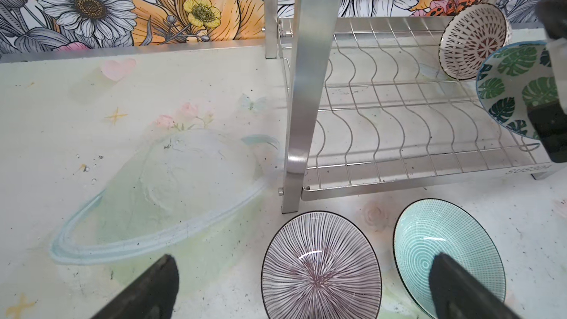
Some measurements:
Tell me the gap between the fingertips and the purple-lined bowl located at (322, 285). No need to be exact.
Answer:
I estimate 22 centimetres.
